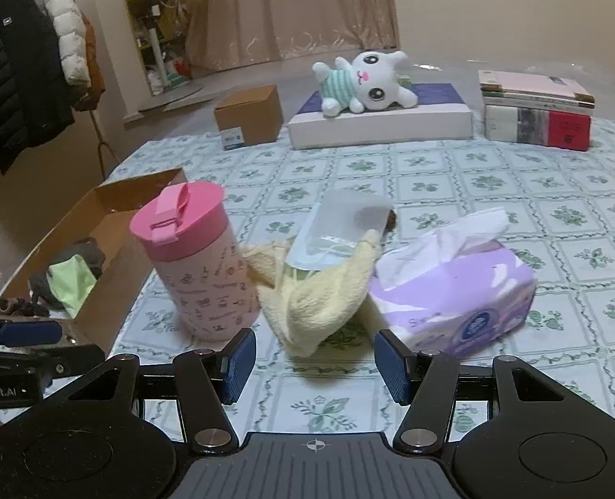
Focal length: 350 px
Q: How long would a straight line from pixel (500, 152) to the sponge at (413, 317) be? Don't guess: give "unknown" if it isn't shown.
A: unknown
Q: Point to the purple tissue pack. Don't guess: give "unknown" if it isn't shown.
A: (452, 294)
Q: If you measured from the camera, would the pink lidded tumbler or pixel (433, 31) be closer? Don't guess: give "unknown" if it isn't shown.
A: The pink lidded tumbler
Q: distance from camera to the pale yellow towel? Don't guess: give "unknown" if it isn't shown.
A: 24.8 cm
